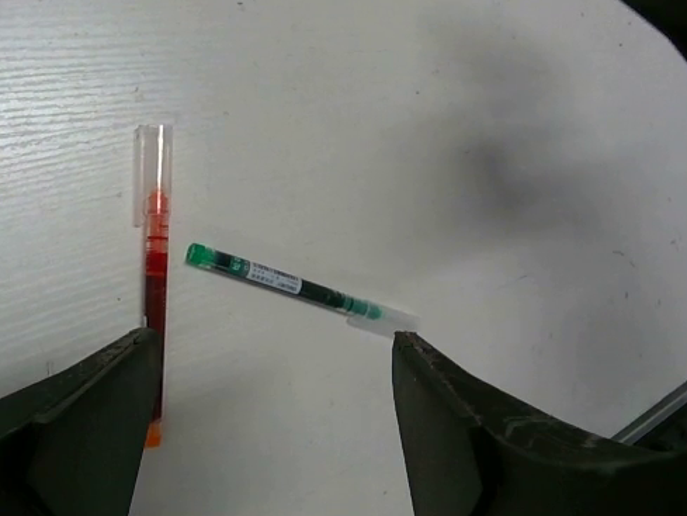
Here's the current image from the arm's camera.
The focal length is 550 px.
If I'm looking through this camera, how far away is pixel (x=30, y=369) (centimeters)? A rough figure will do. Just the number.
21

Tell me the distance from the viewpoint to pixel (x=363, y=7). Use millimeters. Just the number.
307

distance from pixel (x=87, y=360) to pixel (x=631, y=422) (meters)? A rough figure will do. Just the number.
0.48

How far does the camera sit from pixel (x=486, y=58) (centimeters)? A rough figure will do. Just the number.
36

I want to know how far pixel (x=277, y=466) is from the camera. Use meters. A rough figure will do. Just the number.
0.28

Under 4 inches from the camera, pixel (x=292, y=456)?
no

